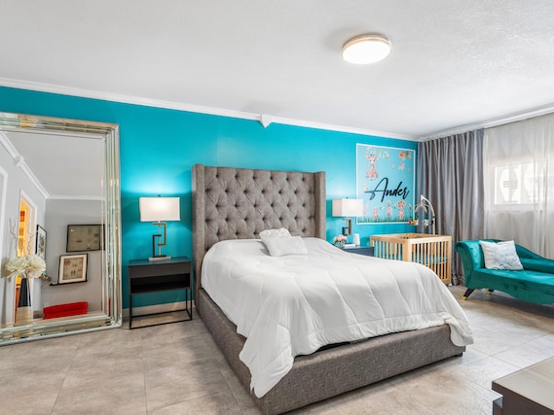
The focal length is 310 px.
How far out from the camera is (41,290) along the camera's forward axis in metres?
2.90

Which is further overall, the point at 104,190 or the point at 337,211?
the point at 337,211

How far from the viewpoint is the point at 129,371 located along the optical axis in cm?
218

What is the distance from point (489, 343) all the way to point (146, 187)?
3534mm

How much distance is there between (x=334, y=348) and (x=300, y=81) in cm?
225

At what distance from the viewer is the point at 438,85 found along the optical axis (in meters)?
2.90

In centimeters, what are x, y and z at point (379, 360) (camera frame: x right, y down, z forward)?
(63, 93, 187)

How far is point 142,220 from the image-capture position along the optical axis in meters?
3.04

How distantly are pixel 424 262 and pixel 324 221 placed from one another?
60.7 inches

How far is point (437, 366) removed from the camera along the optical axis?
2.12 meters

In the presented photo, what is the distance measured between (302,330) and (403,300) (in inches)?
31.1

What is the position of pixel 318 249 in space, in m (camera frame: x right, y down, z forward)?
(0.47, 0.47, 3.44)

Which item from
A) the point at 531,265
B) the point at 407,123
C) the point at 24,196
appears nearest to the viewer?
the point at 24,196

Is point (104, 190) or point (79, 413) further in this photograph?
point (104, 190)

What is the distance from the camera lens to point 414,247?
13.5ft

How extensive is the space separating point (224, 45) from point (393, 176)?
11.7 ft

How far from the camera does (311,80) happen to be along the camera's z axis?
9.28ft

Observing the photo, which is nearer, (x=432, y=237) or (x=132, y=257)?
(x=132, y=257)

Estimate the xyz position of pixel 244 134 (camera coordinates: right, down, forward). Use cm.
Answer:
(-39, -90, 383)

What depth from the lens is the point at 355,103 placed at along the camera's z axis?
3452 mm

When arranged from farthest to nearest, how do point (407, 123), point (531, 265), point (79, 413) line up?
point (407, 123)
point (531, 265)
point (79, 413)

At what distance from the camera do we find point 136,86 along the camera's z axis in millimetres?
3011

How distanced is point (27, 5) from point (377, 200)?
14.2 feet
